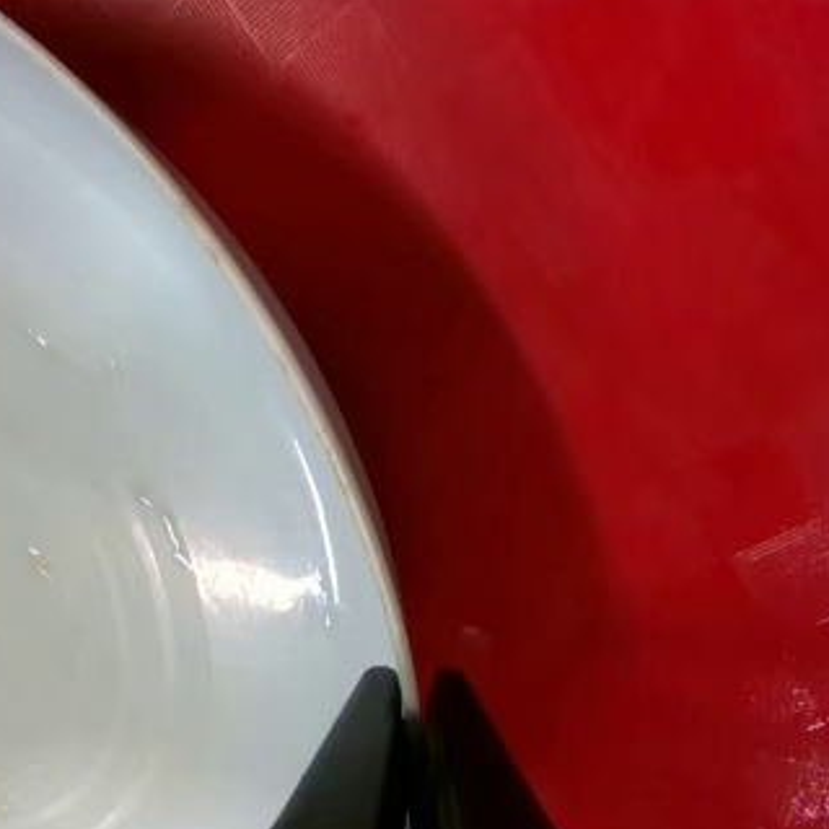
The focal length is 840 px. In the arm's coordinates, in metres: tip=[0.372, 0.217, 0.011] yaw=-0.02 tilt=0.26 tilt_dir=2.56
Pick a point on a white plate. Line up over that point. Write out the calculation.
White plate: pixel (3, 638)
Spot straight below the gripper: (442, 629)
Offset right in the picture ≈ -0.067 m
Offset up in the picture ≈ -0.009 m
Picture right, in the arm's axes = (cos(yaw), sin(yaw)) = (cos(-0.02), sin(-0.02)) = (1.000, -0.020)
Picture up, in the arm's axes = (-sin(yaw), cos(yaw)) = (0.020, 1.000)
Move = offset right * picture right + offset up * picture up = -0.067 * (1.000, -0.020) + (-0.009) * (0.020, 1.000) = (-0.067, -0.008) m
Target = tip + move = (0.372, 0.217) + (-0.067, -0.008) = (0.305, 0.209) m
Length of the move = sqrt((-0.067)^2 + (-0.008)^2) = 0.067 m
Lined up before the move (within 0.02 m)? 0.067 >= 0.02, so no
